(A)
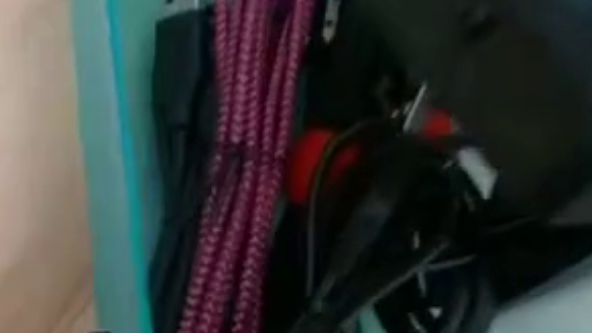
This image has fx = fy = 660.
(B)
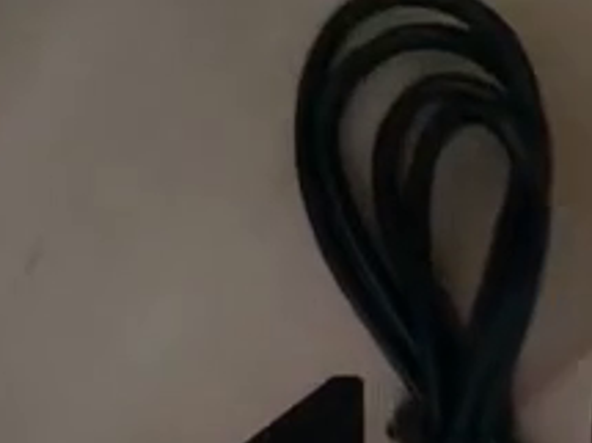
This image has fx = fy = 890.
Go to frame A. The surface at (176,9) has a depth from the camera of 19.4 cm.
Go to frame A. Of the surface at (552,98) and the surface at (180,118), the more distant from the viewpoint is the surface at (180,118).
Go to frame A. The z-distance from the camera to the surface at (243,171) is 16.6 cm.
